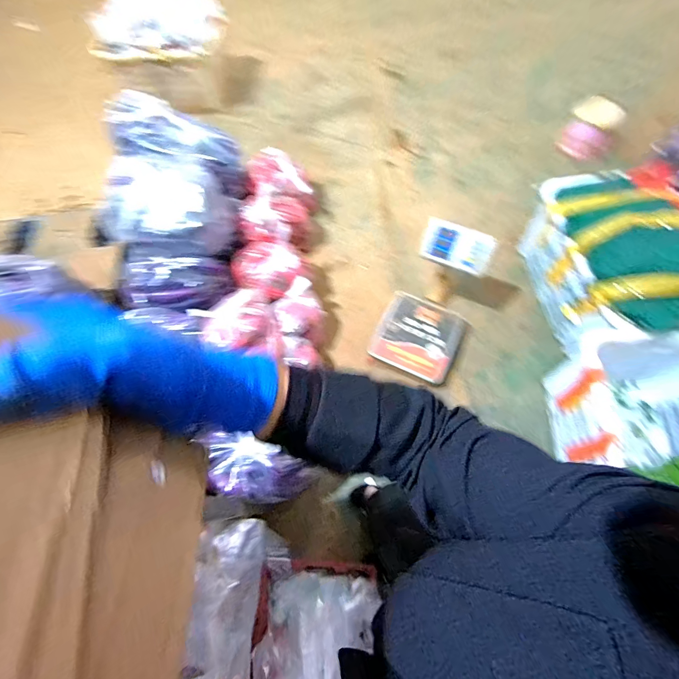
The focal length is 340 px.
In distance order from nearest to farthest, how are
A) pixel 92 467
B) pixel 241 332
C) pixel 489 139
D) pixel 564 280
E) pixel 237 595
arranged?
pixel 92 467
pixel 237 595
pixel 241 332
pixel 564 280
pixel 489 139

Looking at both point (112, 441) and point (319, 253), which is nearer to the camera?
point (112, 441)

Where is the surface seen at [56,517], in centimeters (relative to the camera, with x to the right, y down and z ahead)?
(-10.5, 6.6, 12.5)

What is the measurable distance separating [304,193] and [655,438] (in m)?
1.692

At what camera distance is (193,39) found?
176.5 centimetres

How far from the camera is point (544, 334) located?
1.401 metres

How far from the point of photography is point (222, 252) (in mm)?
1333

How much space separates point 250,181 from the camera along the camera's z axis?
1468 mm

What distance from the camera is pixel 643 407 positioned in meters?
1.249

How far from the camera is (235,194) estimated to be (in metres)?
1.434

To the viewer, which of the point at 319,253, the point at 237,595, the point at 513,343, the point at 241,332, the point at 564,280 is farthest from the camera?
the point at 319,253

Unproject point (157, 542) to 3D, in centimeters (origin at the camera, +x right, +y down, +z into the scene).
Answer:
(-9.9, 11.0, 18.3)

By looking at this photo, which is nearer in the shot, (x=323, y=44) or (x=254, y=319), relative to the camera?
(x=254, y=319)

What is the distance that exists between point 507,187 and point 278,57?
1.645 meters

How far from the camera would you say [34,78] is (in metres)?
1.836

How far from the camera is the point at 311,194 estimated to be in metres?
1.610

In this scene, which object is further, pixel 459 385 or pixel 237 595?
pixel 459 385

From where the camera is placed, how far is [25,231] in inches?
62.95

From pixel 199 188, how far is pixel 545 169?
173.0 cm

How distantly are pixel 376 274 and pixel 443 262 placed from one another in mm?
369

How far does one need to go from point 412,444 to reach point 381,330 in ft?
3.568

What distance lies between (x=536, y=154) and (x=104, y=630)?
229.8cm

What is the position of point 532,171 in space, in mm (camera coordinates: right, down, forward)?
(1016, -886, 1771)
